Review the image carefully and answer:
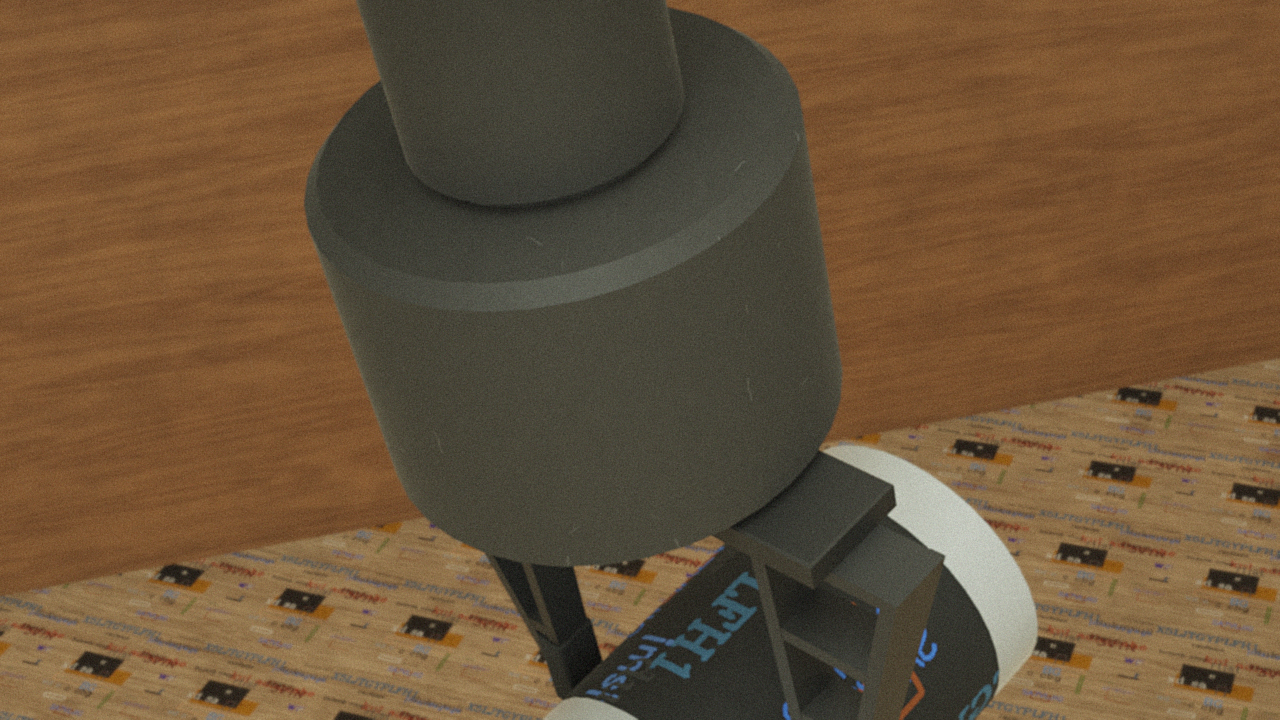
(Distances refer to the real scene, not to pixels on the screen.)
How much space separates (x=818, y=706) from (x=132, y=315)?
1776mm

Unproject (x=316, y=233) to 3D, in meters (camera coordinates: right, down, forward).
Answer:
(-0.052, -0.020, 0.325)

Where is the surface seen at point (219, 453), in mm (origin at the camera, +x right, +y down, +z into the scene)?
(-447, 99, 2173)

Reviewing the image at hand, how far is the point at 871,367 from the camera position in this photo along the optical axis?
2.28m

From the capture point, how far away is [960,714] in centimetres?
44.3

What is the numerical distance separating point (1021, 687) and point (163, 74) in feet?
3.30

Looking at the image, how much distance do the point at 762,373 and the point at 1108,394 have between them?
2095 millimetres

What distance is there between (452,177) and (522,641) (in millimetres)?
1793

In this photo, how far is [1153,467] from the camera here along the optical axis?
87.88 inches

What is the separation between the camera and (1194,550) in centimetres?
210.7

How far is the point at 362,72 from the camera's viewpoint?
77.98 inches

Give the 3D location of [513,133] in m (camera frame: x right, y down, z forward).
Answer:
(-0.019, -0.034, 0.304)

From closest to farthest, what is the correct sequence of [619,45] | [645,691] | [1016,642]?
[619,45] < [645,691] < [1016,642]

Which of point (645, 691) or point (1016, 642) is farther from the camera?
point (1016, 642)

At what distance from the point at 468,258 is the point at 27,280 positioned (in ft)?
5.95

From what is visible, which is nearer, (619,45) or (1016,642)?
(619,45)

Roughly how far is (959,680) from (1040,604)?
1.66m

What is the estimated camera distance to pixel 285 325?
2.11 m

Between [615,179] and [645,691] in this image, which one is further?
[645,691]

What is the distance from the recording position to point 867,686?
356mm

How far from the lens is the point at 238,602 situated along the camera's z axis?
2169 millimetres

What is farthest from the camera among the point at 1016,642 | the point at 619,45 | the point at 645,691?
the point at 1016,642

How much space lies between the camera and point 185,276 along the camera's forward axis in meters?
2.06
